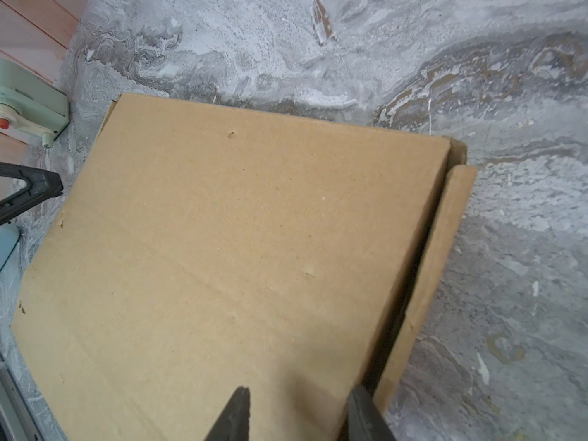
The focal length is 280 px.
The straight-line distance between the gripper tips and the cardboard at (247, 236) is 8 centimetres.
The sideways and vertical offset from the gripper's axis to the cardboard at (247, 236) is 2 centimetres to the left and 3 centimetres up.
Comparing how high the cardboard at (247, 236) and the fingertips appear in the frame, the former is higher.
